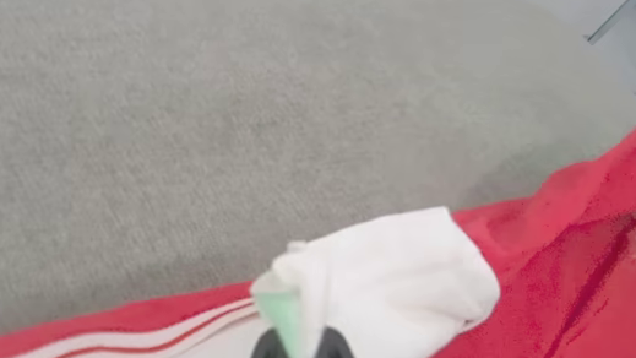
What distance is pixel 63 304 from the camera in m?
0.222

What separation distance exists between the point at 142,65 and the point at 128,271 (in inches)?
5.26

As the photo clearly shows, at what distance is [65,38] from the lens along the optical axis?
1.048 feet

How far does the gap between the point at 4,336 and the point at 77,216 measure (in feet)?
0.215

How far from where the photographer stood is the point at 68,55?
31.3cm

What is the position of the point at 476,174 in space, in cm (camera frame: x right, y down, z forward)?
(10.4, -0.2, 40.5)

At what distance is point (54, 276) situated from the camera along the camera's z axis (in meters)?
0.229

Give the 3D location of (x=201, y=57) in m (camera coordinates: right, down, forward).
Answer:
(-0.067, -0.070, 0.360)

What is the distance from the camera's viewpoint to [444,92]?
0.452 metres

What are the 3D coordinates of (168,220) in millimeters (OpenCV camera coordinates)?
(-67, 18, 271)

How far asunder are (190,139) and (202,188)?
3.3 cm

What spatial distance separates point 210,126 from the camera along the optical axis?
0.325m

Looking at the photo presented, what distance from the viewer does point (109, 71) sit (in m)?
0.319

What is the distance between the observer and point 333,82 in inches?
15.78

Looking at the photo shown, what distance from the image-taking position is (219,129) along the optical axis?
327 millimetres

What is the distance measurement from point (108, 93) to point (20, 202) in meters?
0.085

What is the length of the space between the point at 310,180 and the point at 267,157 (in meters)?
0.026
